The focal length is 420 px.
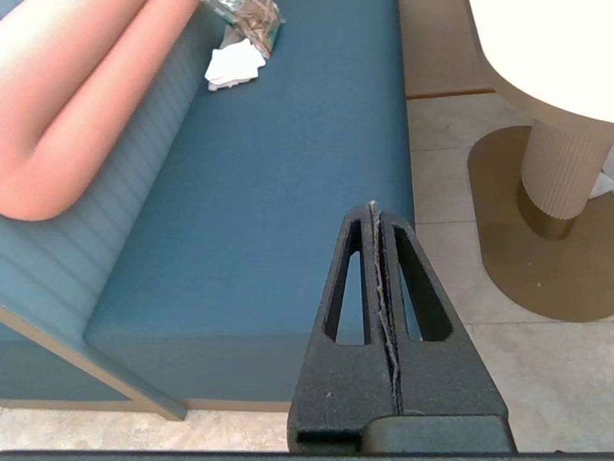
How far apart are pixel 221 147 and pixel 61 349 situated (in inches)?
17.25

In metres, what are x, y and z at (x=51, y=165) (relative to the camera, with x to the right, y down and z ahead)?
(-0.311, -0.079, 0.525)

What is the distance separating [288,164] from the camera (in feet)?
2.50

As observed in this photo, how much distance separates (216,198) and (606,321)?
915mm

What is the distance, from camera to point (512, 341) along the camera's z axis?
934 millimetres

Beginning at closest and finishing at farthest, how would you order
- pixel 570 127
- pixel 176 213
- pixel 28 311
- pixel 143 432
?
pixel 570 127 → pixel 28 311 → pixel 176 213 → pixel 143 432

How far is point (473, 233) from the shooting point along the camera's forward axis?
3.719 ft

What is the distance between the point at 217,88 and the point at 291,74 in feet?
0.57

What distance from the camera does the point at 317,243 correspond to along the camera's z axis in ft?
2.10

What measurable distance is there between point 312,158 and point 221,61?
437mm

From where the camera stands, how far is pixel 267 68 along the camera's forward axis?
975 mm

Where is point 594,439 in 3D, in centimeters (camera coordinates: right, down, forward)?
(57.2, 41.6, 78.0)

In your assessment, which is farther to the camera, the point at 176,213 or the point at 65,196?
the point at 176,213

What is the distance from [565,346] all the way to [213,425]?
32.95 inches

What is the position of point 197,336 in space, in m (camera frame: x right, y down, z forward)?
(-0.155, 0.150, 0.600)

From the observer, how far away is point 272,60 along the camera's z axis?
993 mm

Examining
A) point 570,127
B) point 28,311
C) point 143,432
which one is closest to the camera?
point 570,127

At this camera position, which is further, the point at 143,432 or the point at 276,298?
the point at 143,432

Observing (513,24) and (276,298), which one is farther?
(276,298)

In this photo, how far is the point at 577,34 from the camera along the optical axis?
410mm

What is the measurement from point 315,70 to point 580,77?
646 mm

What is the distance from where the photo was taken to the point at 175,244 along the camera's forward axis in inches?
27.80

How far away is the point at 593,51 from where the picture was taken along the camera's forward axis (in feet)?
1.28
